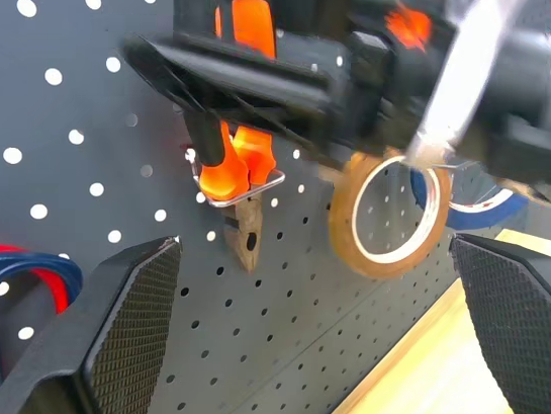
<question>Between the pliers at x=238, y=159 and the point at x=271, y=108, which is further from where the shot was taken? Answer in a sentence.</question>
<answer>Of the point at x=271, y=108 and the pliers at x=238, y=159, the camera is farther from the pliers at x=238, y=159.</answer>
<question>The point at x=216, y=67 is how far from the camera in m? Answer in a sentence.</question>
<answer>Seen from the camera, the point at x=216, y=67 lies at a depth of 0.114 m.</answer>
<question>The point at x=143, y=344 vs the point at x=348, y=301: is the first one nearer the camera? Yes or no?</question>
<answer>yes</answer>
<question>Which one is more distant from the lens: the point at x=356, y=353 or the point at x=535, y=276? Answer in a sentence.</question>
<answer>Out of the point at x=356, y=353 and the point at x=535, y=276, the one further from the camera is the point at x=356, y=353.</answer>
